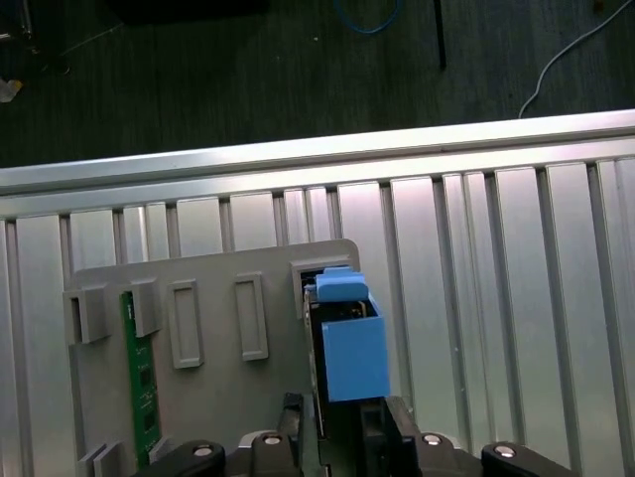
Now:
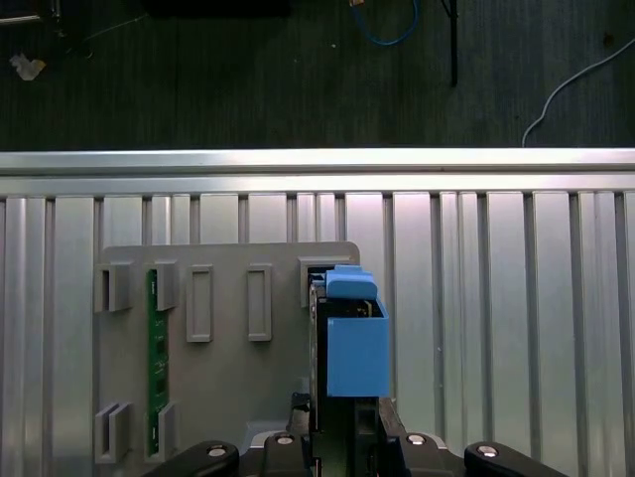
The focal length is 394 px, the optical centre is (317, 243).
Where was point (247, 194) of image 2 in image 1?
[228, 196]
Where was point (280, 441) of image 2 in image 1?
on the gripper
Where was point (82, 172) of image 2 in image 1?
[44, 188]
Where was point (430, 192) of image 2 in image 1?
[431, 176]
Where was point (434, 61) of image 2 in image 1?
[420, 45]
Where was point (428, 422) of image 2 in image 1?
[451, 429]
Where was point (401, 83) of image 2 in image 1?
[388, 71]
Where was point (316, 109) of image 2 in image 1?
[303, 106]
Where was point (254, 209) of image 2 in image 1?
[237, 212]
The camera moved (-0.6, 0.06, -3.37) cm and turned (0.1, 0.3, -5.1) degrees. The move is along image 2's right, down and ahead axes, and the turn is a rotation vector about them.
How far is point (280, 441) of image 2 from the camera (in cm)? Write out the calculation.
Same point in image 1: it moves with the camera, so can't triangulate
Depth ≈ 10.8 cm
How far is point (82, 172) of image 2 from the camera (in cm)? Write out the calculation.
Same point in image 1: (44, 188)
Lens distortion: small
Without the rotation = (44, 188) rotated by (-0.1, -0.3, 5.1) degrees = (47, 164)
Disparity in x = 47 − 82 = -35 px
Pixels from centre = 47 − 317 = -270 px
Depth = (focal length × move right − pixels from centre × move ahead) ÷ disparity = (394 × (-0.6) − (-270) × (-3.37)) ÷ (-35) = (-236.4 − 909.9) ÷ (-35) = -1146.3 ÷ (-35) = 32.8 cm
